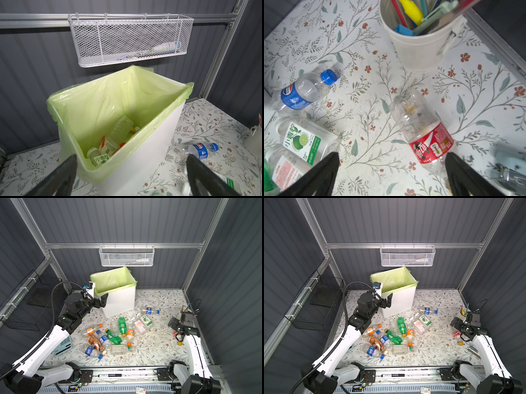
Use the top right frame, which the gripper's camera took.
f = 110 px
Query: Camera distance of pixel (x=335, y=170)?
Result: 8.9 cm, roughly.
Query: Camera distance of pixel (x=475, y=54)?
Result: 20.1 cm, roughly.
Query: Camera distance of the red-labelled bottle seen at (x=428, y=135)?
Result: 15.0 cm, roughly.
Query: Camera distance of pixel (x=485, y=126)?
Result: 18.7 cm, roughly.
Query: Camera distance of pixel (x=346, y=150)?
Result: 24.5 cm, roughly.
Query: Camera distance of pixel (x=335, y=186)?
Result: 24.2 cm, roughly.
